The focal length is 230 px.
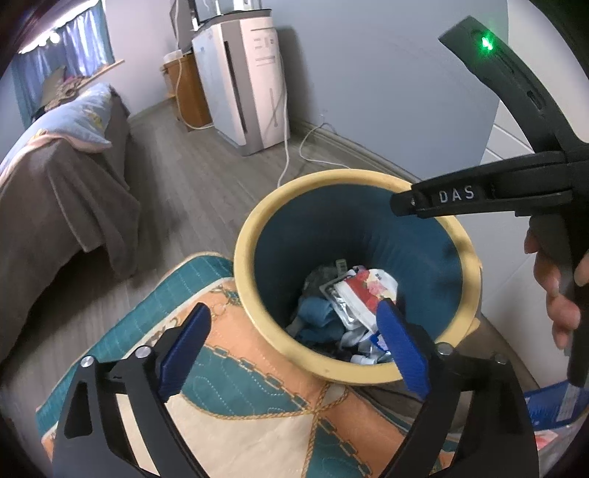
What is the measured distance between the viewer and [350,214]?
32.8cm

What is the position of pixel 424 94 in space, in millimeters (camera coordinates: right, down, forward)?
(314, -359, 394)

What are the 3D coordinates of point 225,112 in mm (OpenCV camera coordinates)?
(-274, -517, 762)

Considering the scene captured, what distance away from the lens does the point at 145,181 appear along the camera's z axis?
874mm

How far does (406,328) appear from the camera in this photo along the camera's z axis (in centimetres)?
8.2

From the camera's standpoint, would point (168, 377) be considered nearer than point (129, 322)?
Yes

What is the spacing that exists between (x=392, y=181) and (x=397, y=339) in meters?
0.24

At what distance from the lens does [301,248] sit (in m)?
0.34

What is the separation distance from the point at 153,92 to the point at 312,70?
2549mm

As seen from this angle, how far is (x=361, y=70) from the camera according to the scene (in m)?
0.50

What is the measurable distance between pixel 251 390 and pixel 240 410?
0.02m

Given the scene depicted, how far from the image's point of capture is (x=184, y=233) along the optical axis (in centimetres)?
62.5

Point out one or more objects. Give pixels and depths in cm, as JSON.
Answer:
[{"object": "patterned rug", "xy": [258, 397], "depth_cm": 15.5}]

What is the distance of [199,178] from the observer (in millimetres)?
809

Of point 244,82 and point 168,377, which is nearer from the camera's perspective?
point 168,377

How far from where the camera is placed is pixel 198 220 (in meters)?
0.65

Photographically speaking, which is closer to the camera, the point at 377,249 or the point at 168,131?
the point at 377,249

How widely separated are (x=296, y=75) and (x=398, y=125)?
1.561 feet
